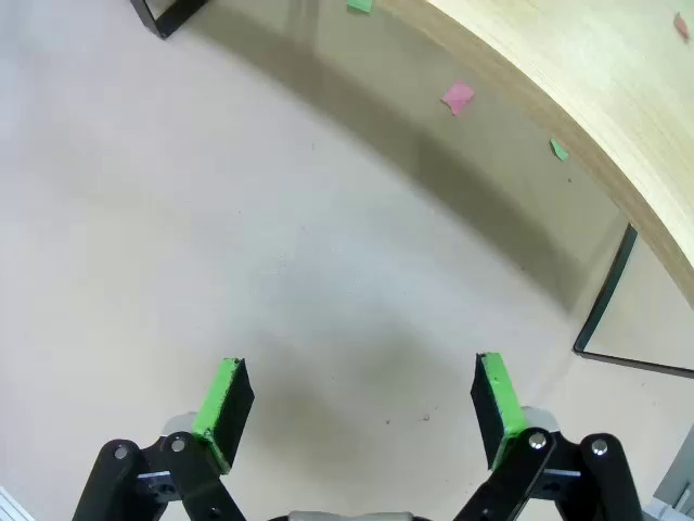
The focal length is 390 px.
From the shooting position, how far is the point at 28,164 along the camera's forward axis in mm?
227

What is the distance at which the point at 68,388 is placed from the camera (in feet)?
0.734

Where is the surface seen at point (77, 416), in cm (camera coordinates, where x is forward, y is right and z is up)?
(22.3, -19.6, -10.8)

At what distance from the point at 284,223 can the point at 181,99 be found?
0.119 meters

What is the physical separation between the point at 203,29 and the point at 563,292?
0.337 meters

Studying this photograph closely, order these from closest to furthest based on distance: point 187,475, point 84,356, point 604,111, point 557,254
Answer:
1. point 187,475
2. point 604,111
3. point 84,356
4. point 557,254

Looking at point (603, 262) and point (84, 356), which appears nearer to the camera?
point (84, 356)

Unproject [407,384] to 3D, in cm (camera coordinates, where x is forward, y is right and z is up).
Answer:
(24.8, 4.0, -7.7)

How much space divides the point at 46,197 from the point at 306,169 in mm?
200

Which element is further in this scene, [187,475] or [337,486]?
[337,486]

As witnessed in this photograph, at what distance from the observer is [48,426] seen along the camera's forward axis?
220 millimetres

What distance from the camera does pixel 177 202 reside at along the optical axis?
0.239 m

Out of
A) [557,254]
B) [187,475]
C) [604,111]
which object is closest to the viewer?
[187,475]

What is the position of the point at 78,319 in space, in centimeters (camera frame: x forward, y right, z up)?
(22.8, -18.7, -3.6)

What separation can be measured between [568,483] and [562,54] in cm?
12.5

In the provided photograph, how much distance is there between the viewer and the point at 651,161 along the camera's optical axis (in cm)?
10.0

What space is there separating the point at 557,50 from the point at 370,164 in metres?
0.163

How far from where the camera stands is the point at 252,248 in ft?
0.796

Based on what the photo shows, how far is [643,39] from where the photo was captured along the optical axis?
0.103 meters

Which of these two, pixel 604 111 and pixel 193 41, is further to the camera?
pixel 193 41

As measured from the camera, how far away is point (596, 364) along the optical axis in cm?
26.4

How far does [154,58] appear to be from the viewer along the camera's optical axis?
0.242m

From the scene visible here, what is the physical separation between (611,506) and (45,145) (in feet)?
1.209
